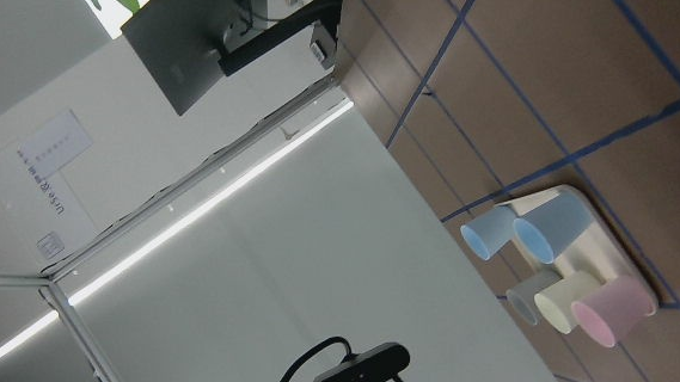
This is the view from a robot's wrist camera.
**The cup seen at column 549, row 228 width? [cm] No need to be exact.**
Roughly 6 centimeters

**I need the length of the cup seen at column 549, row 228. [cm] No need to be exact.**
Roughly 10 centimeters

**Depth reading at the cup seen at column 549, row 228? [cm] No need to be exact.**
Roughly 75 centimeters

